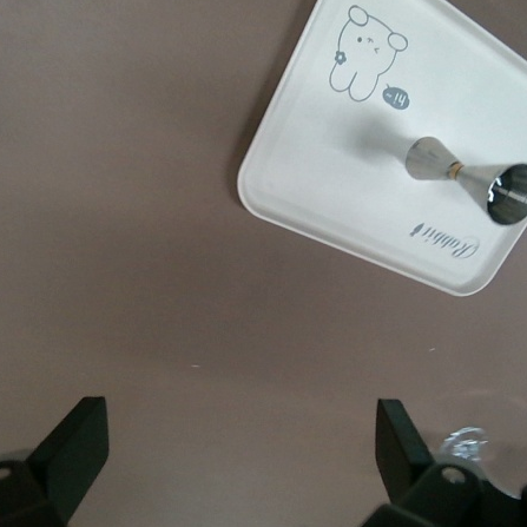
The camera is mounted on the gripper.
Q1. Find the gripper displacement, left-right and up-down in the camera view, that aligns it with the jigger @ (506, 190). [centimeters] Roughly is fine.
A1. right by 18; up by 9

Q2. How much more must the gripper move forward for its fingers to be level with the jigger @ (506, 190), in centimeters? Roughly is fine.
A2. 17

